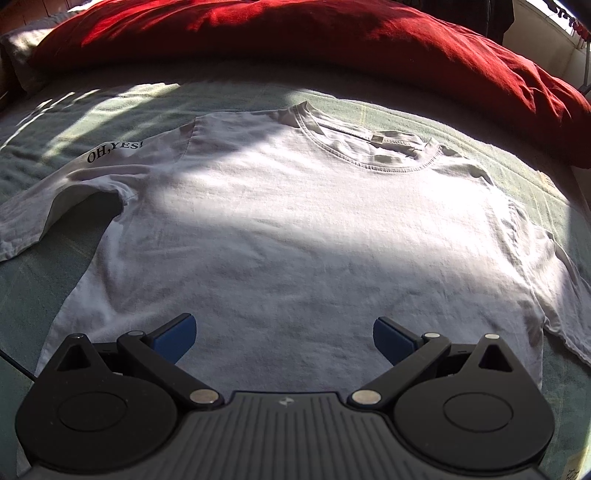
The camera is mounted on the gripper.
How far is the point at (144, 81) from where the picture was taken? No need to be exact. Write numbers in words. forty-three centimetres
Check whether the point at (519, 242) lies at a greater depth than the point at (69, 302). yes
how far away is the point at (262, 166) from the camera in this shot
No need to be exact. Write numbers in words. twenty-eight centimetres
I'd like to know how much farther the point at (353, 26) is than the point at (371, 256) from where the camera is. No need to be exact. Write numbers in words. fourteen centimetres
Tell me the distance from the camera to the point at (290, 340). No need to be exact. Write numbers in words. nineteen centimetres
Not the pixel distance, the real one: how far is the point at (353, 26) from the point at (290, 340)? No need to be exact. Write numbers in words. fifty-two centimetres
